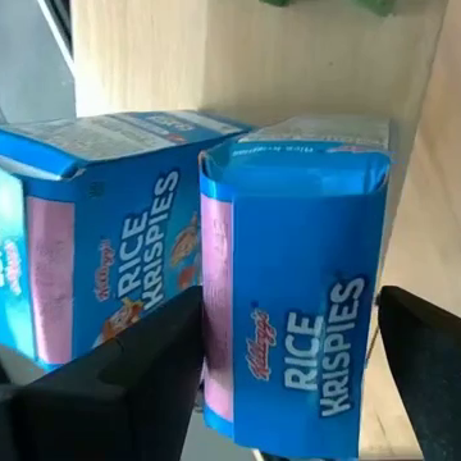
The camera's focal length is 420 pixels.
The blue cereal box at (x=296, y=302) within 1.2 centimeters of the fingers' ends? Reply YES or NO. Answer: NO
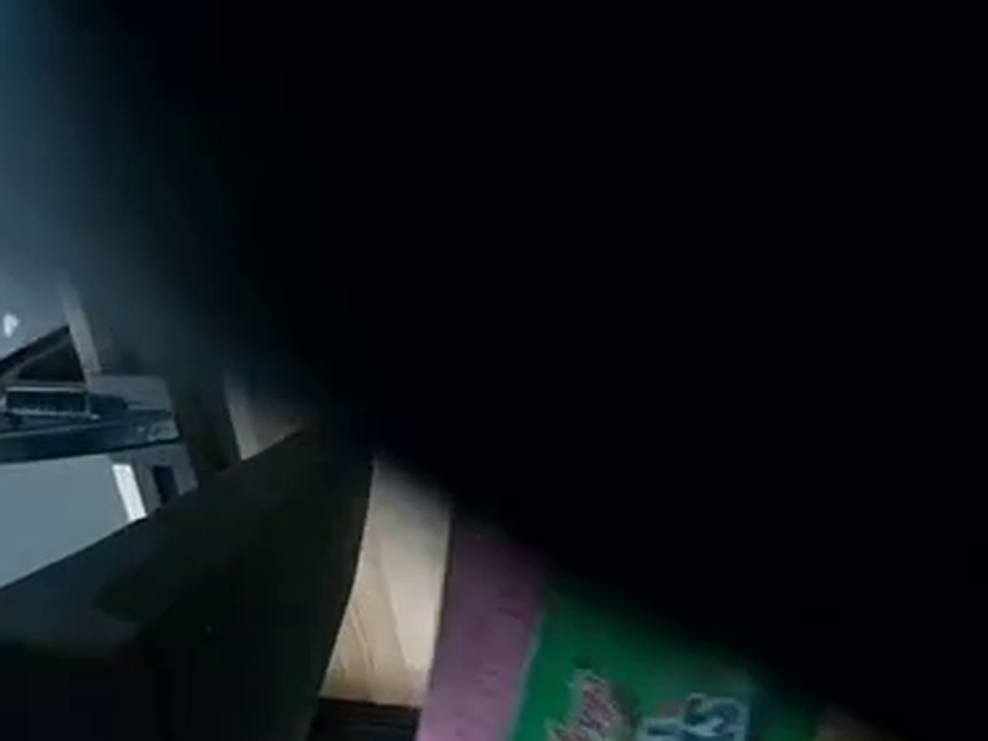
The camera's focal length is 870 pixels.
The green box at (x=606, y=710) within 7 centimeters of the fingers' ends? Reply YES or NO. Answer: YES
